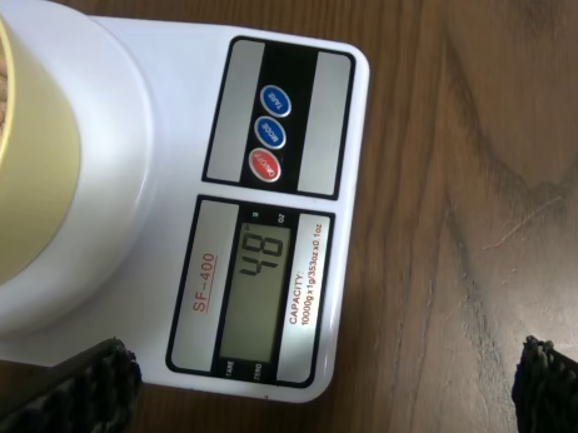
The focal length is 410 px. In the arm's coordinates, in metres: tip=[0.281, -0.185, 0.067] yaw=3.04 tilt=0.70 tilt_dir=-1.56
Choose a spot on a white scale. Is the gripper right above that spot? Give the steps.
White scale: at (189, 267)
Where the gripper would land: (343, 350)
Offset right in the picture ≈ -0.059 m
Offset up in the picture ≈ 0.032 m
Picture right, in the arm's axes = (cos(yaw), sin(yaw)) = (cos(3.04), sin(3.04)) = (-0.995, 0.101)
Picture up, in the arm's axes = (-sin(yaw), cos(yaw)) = (-0.101, -0.995)
Move = offset right × picture right + offset up × picture up = -0.059 × (-0.995, 0.101) + 0.032 × (-0.101, -0.995) = (0.055, -0.038) m
Goal = tip + move = (0.281, -0.185) + (0.055, -0.038) = (0.336, -0.223) m
Distance to move = √(0.055² + (-0.038)²) = 0.067 m
Lined up (within 0.02 m)? 0.067 ≥ 0.02, so no
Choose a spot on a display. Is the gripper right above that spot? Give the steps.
Display: at (260, 257)
Where the gripper would land: (343, 350)
Offset right in the picture ≈ -0.032 m
Offset up in the picture ≈ 0.037 m
Picture right, in the arm's axes = (cos(yaw), sin(yaw)) = (cos(3.04), sin(3.04)) = (-0.995, 0.101)
Picture up, in the arm's axes = (-sin(yaw), cos(yaw)) = (-0.101, -0.995)
Move = offset right × picture right + offset up × picture up = -0.032 × (-0.995, 0.101) + 0.037 × (-0.101, -0.995) = (0.028, -0.040) m
Goal = tip + move = (0.281, -0.185) + (0.028, -0.040) = (0.309, -0.225) m
Distance to move = √(0.028² + (-0.040)²) = 0.049 m
Lined up (within 0.02 m)? 0.049 ≥ 0.02, so no
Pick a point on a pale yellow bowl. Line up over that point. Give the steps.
Pale yellow bowl: at (10, 224)
Where the gripper would land: (343, 350)
Offset right in the picture ≈ -0.091 m
Offset up in the picture ≈ 0.038 m
Picture right, in the arm's axes = (cos(yaw), sin(yaw)) = (cos(3.04), sin(3.04)) = (-0.995, 0.101)
Picture up, in the arm's axes = (-sin(yaw), cos(yaw)) = (-0.101, -0.995)
Move = offset right × picture right + offset up × picture up = -0.091 × (-0.995, 0.101) + 0.038 × (-0.101, -0.995) = (0.087, -0.047) m
Goal = tip + move = (0.281, -0.185) + (0.087, -0.047) = (0.368, -0.232) m
Distance to move = √(0.087² + (-0.047)²) = 0.099 m
Lined up before moving (within 0.02 m)? 0.099 ≥ 0.02, so no
